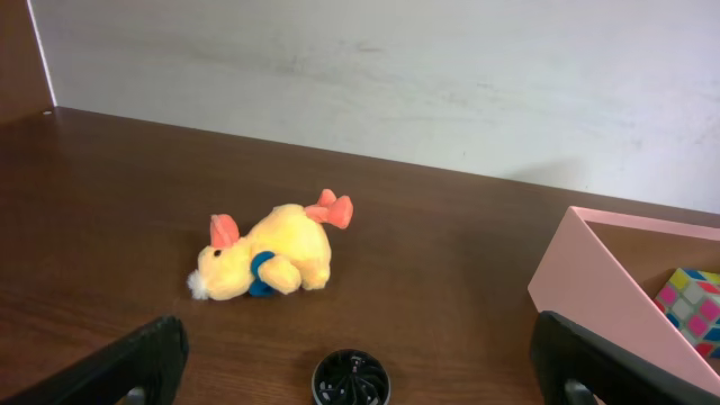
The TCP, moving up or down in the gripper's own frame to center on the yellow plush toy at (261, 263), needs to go 105 mm down.
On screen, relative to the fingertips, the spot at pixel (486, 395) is lower.
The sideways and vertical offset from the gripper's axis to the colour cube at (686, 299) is 299 mm to the right and 154 mm down.
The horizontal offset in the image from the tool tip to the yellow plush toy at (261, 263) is 82 mm to the left.
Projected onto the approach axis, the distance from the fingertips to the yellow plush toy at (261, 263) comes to 177 mm.
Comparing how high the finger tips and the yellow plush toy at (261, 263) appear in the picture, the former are lower.
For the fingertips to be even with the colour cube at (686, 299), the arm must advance 190 mm.
